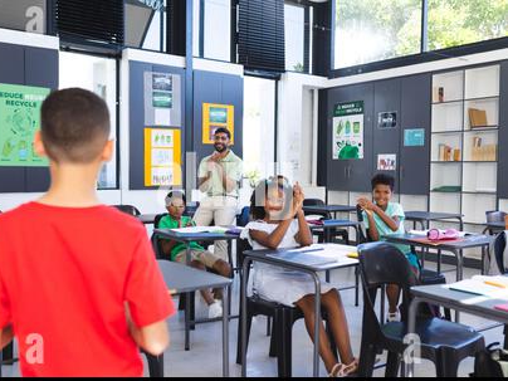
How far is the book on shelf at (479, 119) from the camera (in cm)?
651.2
